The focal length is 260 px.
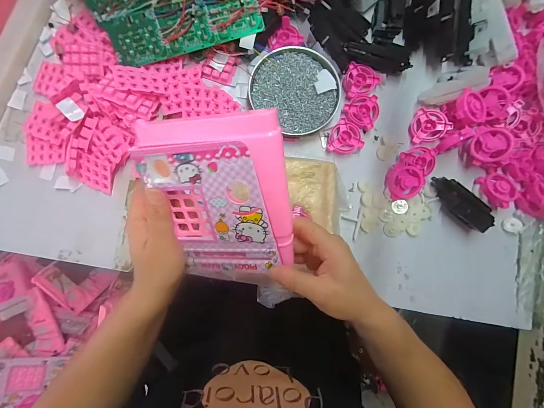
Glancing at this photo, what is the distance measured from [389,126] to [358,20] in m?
0.17

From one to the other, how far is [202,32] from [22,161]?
33.8 centimetres

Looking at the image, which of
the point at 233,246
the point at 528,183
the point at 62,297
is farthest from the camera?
the point at 62,297

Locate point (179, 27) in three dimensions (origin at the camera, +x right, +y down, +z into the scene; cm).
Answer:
(-13.2, -25.4, 36.9)

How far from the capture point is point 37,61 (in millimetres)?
408

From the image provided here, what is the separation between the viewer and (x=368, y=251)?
15.53 inches

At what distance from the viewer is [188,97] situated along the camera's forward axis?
0.37 m

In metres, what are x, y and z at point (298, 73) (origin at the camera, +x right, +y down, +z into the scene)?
(0.041, -0.203, 0.399)

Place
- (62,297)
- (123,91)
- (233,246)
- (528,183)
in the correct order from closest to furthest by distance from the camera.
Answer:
(233,246), (123,91), (528,183), (62,297)

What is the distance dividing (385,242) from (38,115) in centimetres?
55.4

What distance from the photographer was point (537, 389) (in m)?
0.38

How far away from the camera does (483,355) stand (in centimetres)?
69.5

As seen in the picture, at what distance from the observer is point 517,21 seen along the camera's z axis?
401 mm

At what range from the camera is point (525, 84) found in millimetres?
383

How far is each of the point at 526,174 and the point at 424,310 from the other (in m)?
0.26

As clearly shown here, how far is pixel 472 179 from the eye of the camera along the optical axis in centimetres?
40.5

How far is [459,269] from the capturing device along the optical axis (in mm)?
402

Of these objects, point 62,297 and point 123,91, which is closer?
point 123,91

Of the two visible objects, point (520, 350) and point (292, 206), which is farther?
point (520, 350)

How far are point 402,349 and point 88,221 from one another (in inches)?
17.84

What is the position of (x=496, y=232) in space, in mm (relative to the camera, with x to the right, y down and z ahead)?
(351, 44, 401)

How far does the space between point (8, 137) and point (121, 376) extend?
402mm
